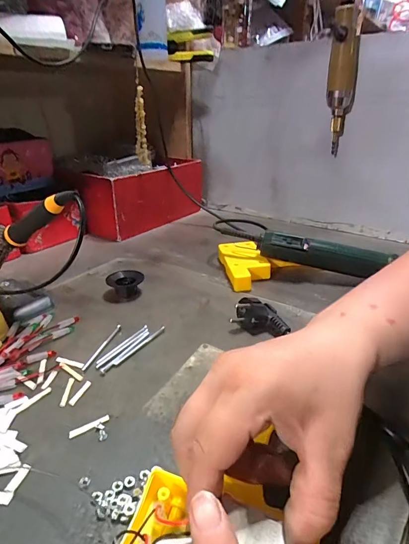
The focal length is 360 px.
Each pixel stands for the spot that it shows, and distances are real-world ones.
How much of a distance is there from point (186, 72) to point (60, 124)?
312mm

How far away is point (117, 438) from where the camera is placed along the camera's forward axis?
0.874 ft

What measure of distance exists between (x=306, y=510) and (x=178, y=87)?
2.585 feet

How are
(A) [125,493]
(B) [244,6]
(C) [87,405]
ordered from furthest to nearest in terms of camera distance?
(B) [244,6]
(C) [87,405]
(A) [125,493]

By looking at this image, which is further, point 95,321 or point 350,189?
point 350,189

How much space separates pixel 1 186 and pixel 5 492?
1.777ft

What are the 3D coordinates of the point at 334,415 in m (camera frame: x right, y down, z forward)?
(0.064, 0.070, 0.175)

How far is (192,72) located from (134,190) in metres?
0.294

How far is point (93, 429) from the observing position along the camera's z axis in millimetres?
274

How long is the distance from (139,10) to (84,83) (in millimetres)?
184

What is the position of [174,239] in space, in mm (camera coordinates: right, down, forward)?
(-57, -63, 679)

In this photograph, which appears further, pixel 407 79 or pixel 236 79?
pixel 236 79

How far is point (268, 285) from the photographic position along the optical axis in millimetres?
500

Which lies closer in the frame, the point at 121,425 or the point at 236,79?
the point at 121,425

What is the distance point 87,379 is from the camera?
32.5 cm

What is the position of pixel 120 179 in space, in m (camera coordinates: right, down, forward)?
(-0.152, -0.168, 0.647)

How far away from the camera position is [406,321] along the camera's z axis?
21.5 cm

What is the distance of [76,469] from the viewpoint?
24.3 centimetres

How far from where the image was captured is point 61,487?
0.766 feet

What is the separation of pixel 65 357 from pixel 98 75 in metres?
0.656

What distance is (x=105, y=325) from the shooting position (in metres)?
0.406

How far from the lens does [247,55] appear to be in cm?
71.3

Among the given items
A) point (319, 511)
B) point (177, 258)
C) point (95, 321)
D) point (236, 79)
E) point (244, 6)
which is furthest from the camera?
point (244, 6)
